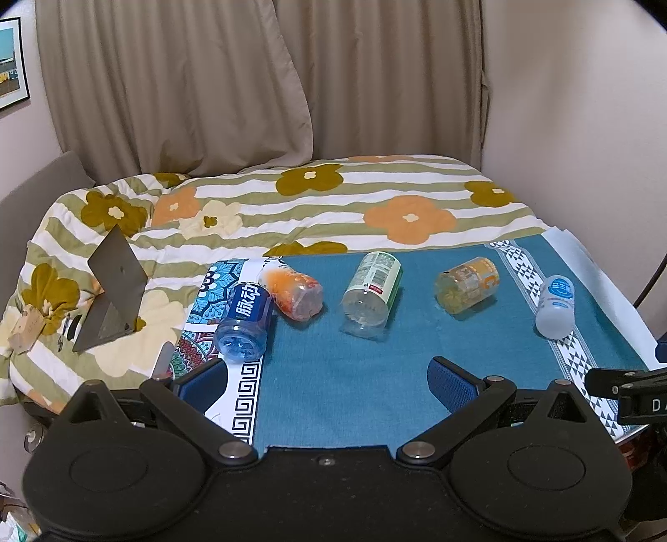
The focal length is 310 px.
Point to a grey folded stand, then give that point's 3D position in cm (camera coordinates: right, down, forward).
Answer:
(111, 288), at (-51.9, -0.4, 61.4)

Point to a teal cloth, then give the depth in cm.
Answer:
(334,375), 35.7 cm

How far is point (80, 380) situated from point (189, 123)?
4.236 feet

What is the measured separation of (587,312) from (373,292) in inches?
14.54

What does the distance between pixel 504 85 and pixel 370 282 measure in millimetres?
1312

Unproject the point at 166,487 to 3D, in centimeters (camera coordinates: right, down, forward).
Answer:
(-3.0, 3.8, 4.4)

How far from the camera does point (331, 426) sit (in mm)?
309

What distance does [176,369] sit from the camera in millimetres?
362

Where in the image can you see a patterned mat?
(209, 325)

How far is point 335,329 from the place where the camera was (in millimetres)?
408

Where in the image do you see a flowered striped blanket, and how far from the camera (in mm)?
[334,200], 1053 mm

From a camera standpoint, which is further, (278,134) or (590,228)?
(278,134)

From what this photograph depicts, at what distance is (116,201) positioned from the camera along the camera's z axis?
1103mm

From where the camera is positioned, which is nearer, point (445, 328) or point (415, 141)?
point (445, 328)

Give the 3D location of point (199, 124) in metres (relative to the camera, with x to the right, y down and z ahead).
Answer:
(-0.625, -0.809, 1.271)

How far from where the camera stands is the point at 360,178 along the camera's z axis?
114.3cm

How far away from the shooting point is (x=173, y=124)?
126.3 cm

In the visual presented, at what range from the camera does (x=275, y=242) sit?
92.1 centimetres

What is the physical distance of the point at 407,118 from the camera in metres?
1.352

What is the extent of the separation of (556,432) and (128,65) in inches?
69.38

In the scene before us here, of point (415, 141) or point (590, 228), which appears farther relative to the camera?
point (415, 141)
